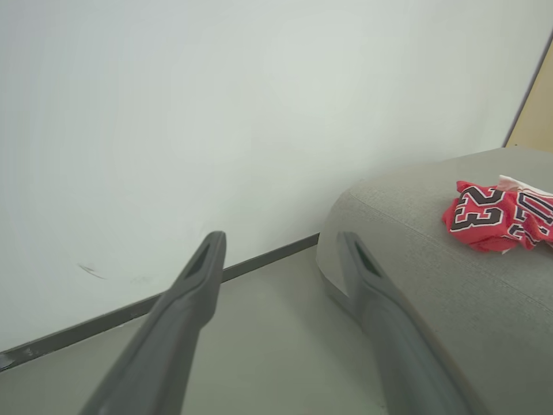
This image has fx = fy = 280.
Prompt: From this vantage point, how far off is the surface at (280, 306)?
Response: roughly 75.1 centimeters

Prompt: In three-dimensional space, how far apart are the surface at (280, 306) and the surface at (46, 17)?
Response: roughly 72.7 centimeters

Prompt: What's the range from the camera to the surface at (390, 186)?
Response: roughly 59.0 centimeters

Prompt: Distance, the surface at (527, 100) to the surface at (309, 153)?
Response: roughly 139.8 centimeters

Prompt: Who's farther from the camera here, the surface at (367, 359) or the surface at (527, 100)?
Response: the surface at (527, 100)

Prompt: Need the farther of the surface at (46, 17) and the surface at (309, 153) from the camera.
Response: the surface at (309, 153)

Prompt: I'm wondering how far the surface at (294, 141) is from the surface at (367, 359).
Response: roughly 53.4 centimeters

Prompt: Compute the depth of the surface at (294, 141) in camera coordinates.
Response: roughly 72.5 centimeters

